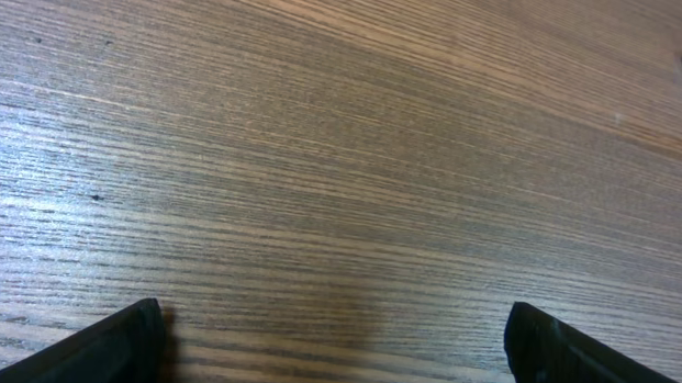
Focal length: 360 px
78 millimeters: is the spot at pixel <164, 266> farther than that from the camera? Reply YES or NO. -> YES.
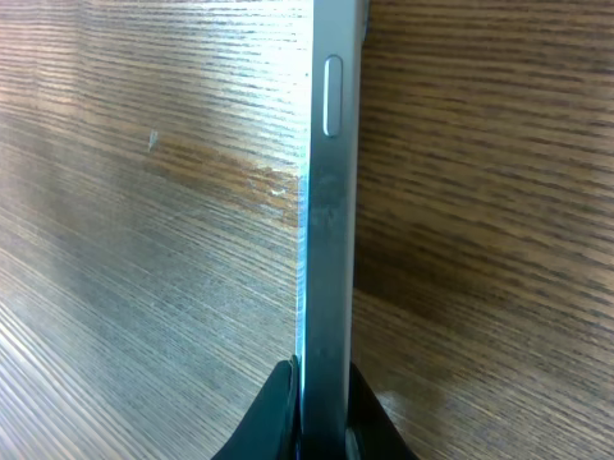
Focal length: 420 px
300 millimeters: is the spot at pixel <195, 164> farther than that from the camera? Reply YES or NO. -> NO.
